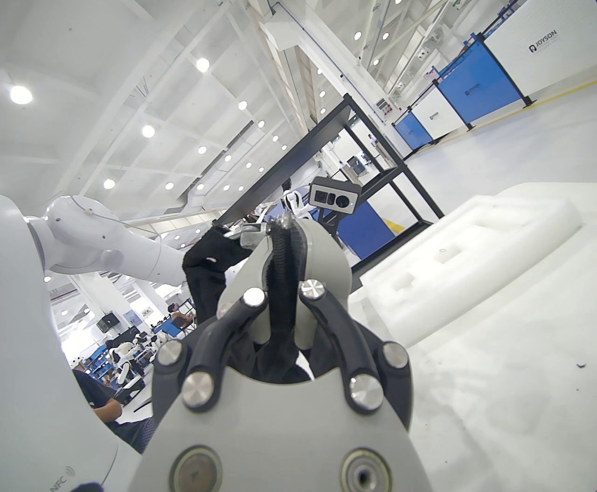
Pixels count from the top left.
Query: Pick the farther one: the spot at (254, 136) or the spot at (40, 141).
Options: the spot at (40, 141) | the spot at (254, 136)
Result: the spot at (254, 136)
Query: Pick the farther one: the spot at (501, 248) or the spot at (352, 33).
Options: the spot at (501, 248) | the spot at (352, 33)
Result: the spot at (352, 33)
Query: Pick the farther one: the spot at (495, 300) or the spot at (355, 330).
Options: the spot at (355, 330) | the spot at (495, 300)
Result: the spot at (495, 300)
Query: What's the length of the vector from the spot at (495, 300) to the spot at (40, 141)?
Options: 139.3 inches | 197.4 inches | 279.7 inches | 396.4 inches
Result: 197.4 inches
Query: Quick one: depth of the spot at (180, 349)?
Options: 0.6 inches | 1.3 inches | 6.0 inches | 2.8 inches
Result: 2.8 inches
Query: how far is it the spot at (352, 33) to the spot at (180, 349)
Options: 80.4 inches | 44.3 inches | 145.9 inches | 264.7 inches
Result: 264.7 inches
